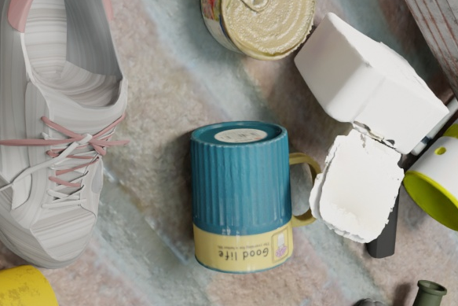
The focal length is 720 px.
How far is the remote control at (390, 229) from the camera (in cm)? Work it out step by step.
Edge pixels: (399, 192), (365, 249)
Real span parallel to the image plane ≈ 6.5 cm
Span in the image = sqrt((399 - 365)^2 + (249 - 192)^2) = 66 px
Depth = focal length * real span / span in the image = 720 * 6.5 / 66 = 70.9 cm
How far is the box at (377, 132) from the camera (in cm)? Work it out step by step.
Edge pixels: (398, 53), (311, 213)
Real span parallel to the image plane ≈ 14.9 cm
Span in the image = sqrt((398 - 311)^2 + (213 - 53)^2) = 182 px
Depth = focal length * real span / span in the image = 720 * 14.9 / 182 = 58.9 cm
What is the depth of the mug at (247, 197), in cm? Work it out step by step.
Edge pixels: (254, 121), (254, 272)
Real span parallel to the image plane ≈ 12.5 cm
Span in the image = 272 - 121 = 151 px
Depth = focal length * real span / span in the image = 720 * 12.5 / 151 = 59.6 cm
